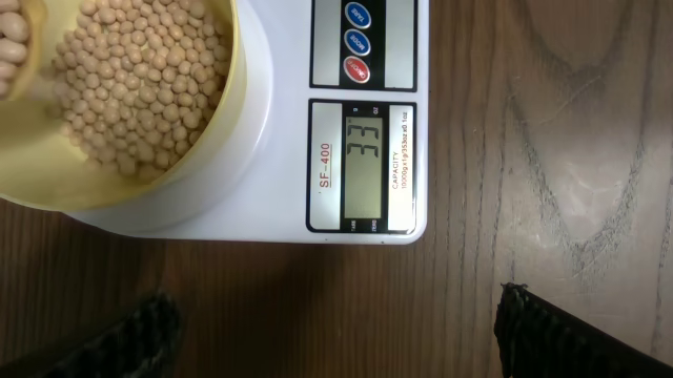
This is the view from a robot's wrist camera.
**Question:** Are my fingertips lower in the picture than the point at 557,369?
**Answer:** No.

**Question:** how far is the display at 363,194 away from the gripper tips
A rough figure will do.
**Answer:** Roughly 9 cm.

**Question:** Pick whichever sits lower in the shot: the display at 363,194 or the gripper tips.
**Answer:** The gripper tips are lower in the shot.

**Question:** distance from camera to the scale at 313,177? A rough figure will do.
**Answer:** Maybe 17 cm.

